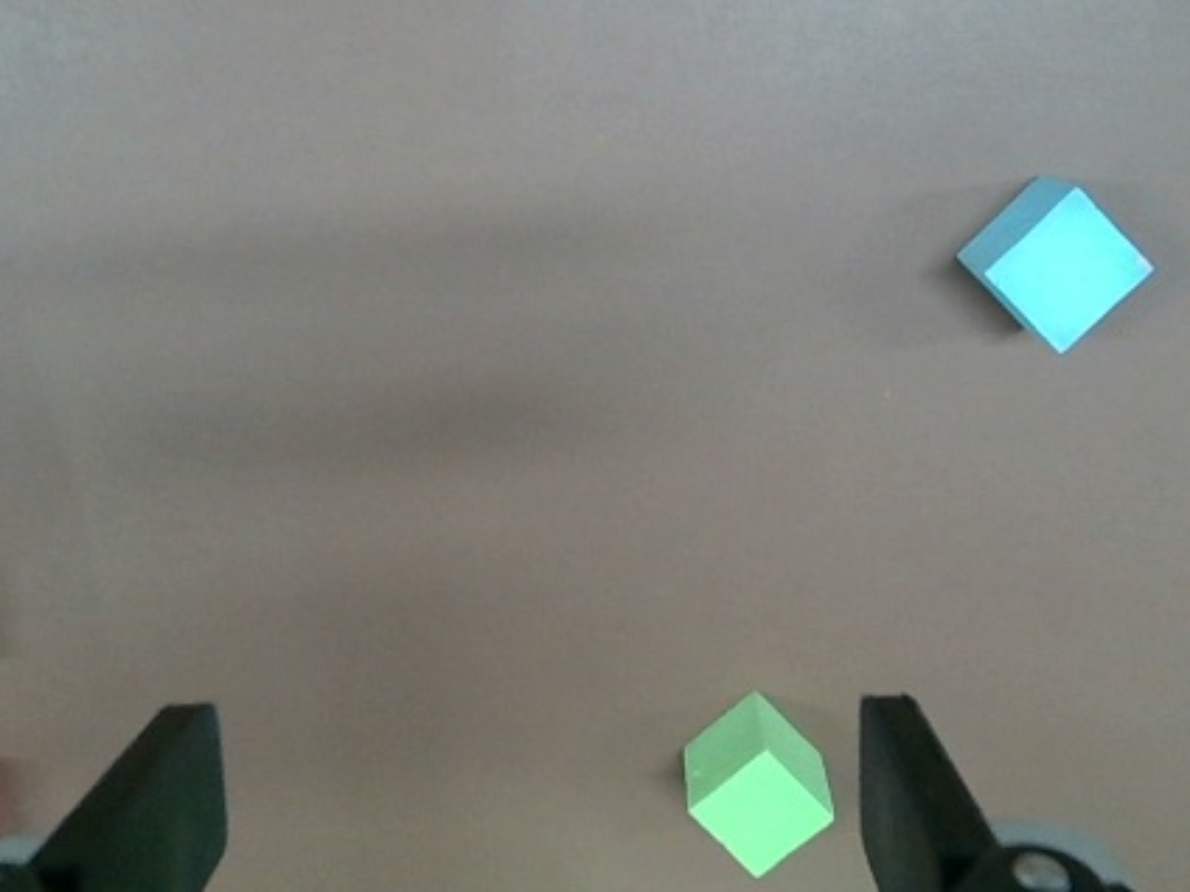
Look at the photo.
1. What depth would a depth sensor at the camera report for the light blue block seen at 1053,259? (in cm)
52.8 cm
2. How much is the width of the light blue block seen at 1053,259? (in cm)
7.4 cm
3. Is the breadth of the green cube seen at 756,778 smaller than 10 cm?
yes
